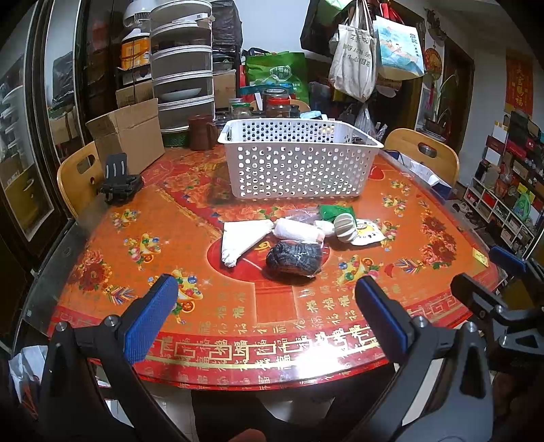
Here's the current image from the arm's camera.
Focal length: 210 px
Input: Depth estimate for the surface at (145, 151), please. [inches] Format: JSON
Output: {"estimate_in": 20.6}
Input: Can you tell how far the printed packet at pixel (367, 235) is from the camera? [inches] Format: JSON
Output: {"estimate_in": 12.2}
